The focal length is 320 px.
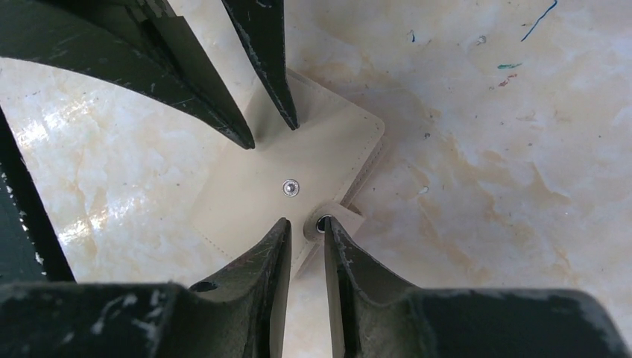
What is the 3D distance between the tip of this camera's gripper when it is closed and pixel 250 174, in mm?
47

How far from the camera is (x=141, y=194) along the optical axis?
21.4 centimetres

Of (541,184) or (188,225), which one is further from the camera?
(188,225)

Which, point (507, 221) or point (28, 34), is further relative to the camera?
point (507, 221)

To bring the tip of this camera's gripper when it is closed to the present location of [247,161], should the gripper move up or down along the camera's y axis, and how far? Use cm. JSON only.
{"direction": "up", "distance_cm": 3.1}

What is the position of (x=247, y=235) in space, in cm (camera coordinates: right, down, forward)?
(-3.7, 2.9, 17.4)

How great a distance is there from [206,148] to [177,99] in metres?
0.094

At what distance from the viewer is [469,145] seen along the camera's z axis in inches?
6.87

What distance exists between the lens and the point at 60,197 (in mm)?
226

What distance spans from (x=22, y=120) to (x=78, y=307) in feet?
0.899

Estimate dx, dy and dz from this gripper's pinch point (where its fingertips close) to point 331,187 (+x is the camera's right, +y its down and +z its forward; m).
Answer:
(0.011, -0.017, 0.013)

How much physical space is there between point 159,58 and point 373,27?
124mm

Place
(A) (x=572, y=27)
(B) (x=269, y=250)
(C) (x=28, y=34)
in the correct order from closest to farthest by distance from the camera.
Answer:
(C) (x=28, y=34) → (B) (x=269, y=250) → (A) (x=572, y=27)

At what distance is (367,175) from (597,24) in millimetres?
136

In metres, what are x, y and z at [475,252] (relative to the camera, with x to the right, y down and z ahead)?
(0.089, 0.040, 0.179)

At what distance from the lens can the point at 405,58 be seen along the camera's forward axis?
17.7 centimetres

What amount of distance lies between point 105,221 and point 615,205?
0.306 meters

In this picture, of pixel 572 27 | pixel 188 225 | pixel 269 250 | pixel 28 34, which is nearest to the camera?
pixel 28 34

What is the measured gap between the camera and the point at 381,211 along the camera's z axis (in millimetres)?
186

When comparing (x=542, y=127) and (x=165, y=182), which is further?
(x=165, y=182)

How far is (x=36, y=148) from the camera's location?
0.741ft

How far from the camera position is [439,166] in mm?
179

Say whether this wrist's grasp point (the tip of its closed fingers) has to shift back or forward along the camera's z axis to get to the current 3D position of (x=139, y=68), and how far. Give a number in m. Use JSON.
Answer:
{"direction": "back", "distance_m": 0.057}

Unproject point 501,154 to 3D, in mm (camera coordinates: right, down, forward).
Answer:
(100, -14, 172)

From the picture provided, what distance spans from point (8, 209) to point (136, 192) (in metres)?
0.106

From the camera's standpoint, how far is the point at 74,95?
0.217 m

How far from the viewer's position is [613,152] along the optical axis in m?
0.163
